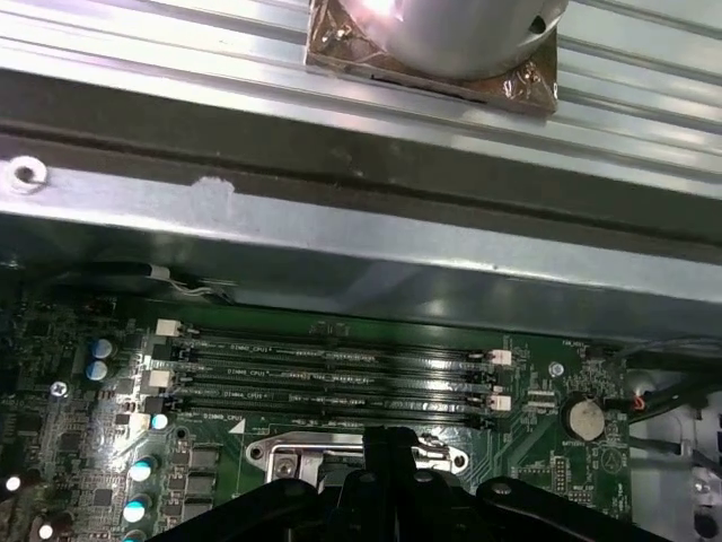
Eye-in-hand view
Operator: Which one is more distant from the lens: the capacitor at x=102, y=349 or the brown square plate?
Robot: The brown square plate.
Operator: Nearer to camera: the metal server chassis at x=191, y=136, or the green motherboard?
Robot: The metal server chassis.
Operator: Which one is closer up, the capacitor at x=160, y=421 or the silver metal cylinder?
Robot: The capacitor.
